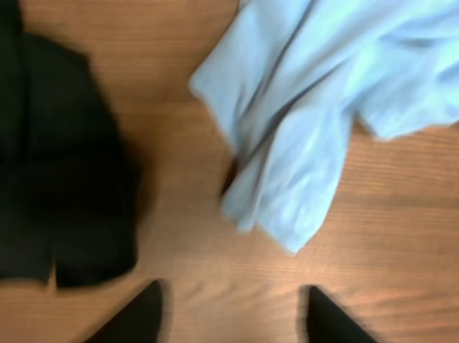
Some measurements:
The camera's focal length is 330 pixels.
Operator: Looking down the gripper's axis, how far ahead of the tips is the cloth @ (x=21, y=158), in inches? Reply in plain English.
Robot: Moving straight along its axis, the tool tip reaches the level of the cloth @ (x=21, y=158) after 6.1 in.
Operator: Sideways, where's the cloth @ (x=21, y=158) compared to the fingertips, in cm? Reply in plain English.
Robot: Compared with the fingertips, the cloth @ (x=21, y=158) sits off to the side by 16.1 cm to the left.
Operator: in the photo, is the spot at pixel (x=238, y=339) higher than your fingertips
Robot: No.
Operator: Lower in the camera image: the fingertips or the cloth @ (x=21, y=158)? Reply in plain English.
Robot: The fingertips are lower in the camera image.
